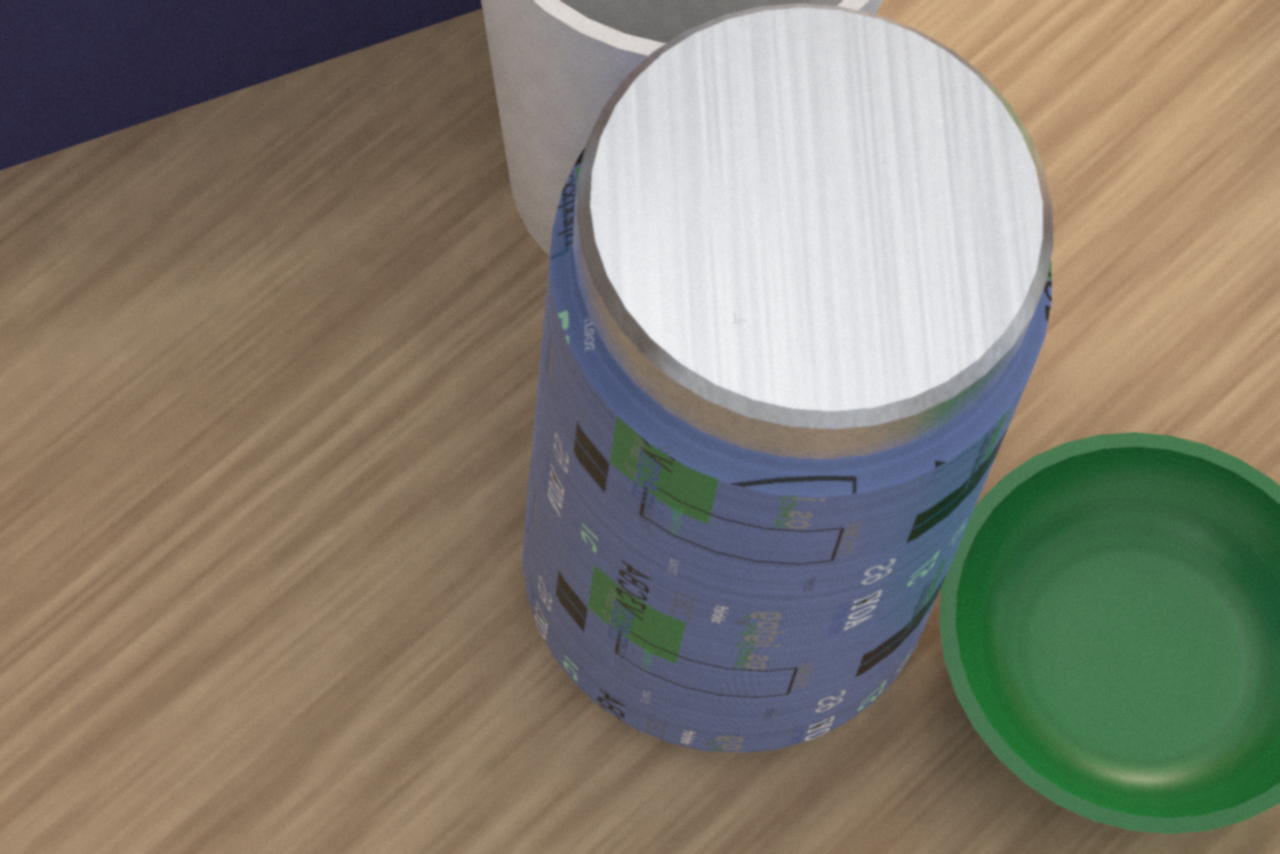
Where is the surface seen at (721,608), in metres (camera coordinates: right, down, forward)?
(0.013, 0.030, 0.531)

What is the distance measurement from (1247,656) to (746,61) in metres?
0.18

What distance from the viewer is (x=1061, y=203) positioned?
2.151ft

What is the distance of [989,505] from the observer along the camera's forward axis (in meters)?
0.61

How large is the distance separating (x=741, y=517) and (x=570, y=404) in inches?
1.33

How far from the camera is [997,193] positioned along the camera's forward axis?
486mm

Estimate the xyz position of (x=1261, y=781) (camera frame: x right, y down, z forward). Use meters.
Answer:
(0.114, 0.065, 0.594)

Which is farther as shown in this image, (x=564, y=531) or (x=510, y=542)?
(x=510, y=542)

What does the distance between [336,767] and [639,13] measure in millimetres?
163

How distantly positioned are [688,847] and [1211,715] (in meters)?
0.10

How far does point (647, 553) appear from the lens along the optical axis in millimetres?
524

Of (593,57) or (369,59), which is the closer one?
(593,57)

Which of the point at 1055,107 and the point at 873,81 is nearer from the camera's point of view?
the point at 873,81

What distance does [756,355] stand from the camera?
47.3cm

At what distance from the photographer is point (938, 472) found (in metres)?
0.49

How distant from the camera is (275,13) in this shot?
63.3 cm

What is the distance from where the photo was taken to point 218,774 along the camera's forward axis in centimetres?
59.5

